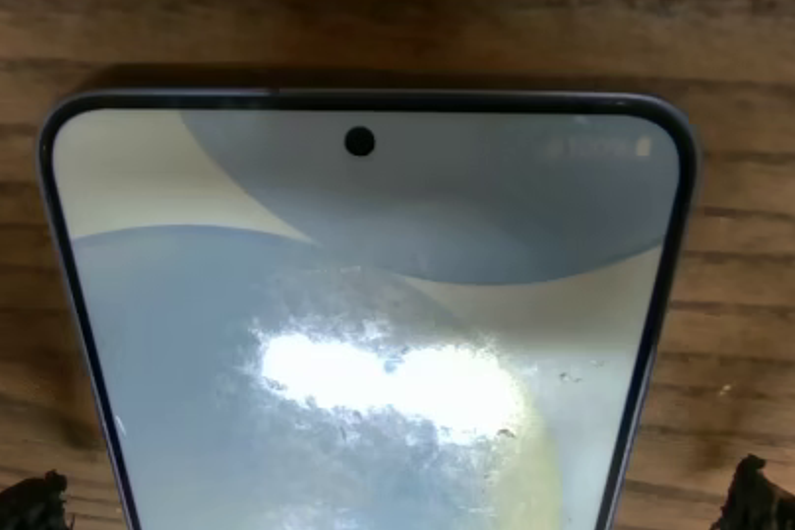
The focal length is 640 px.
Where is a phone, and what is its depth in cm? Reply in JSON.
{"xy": [370, 261], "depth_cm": 8.1}
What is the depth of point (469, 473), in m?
0.10
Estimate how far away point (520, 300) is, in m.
0.08
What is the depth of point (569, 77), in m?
0.07
